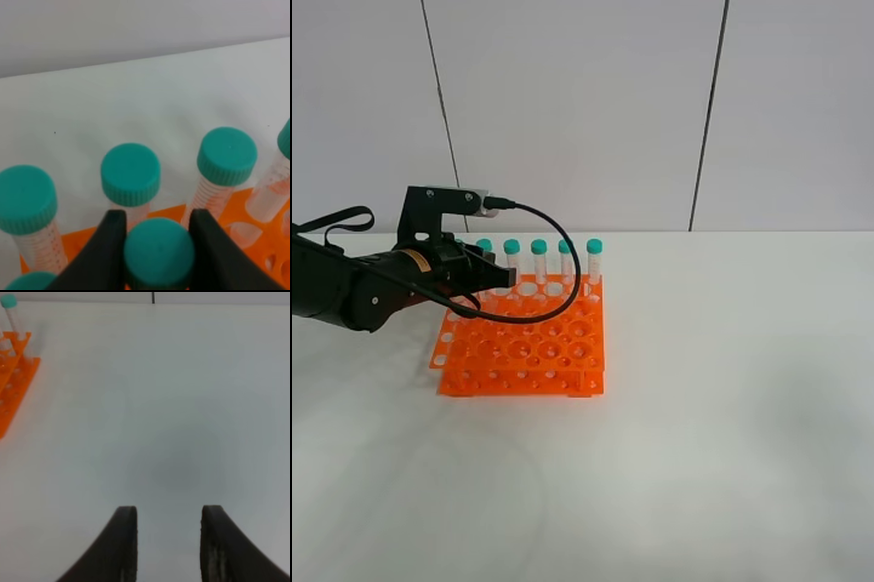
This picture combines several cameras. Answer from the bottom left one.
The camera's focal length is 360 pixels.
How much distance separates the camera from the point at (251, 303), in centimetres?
61.9 centimetres
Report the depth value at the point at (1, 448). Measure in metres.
0.443 metres
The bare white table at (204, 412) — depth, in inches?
18.2 inches
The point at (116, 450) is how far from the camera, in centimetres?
43.1 centimetres
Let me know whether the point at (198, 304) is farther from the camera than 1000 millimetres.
No
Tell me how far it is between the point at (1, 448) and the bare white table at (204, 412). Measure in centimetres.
25.2 centimetres
